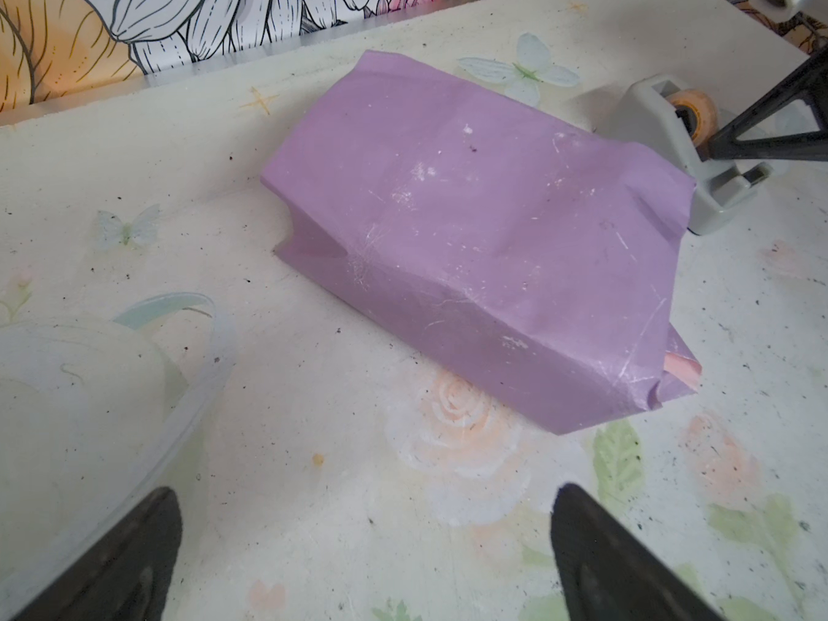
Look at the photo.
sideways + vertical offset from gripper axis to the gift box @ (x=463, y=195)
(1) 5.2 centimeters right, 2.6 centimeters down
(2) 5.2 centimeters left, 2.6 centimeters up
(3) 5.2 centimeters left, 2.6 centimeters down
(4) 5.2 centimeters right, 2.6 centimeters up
(4) 5.2 centimeters right, 2.6 centimeters up
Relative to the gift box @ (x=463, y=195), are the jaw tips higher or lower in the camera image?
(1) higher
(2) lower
(2) lower
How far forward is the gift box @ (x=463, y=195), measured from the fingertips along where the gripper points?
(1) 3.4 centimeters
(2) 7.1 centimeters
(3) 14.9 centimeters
(3) 14.9 centimeters
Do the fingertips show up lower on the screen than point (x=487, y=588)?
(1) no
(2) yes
(1) no
